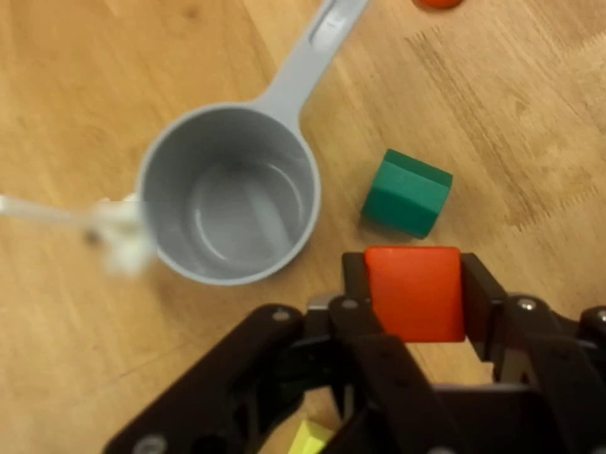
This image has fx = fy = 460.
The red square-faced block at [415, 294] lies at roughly 15.4 centimetres from the camera.
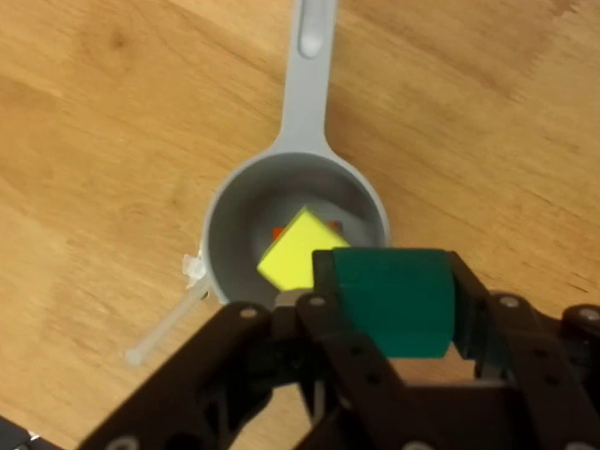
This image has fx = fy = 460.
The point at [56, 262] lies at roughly 29.0 centimetres from the camera.
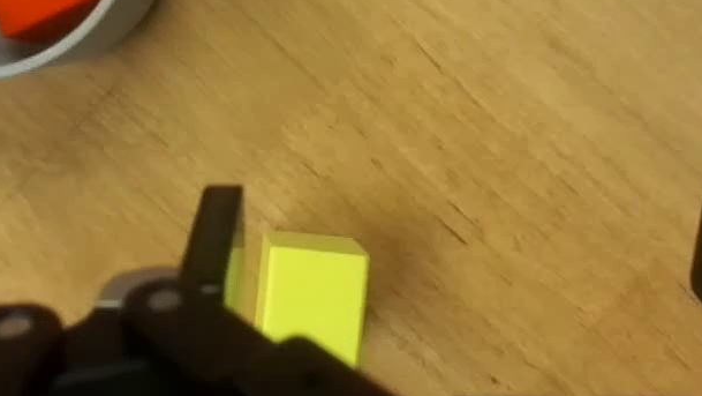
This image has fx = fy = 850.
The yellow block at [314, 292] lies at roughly 23.7 centimetres from the camera.
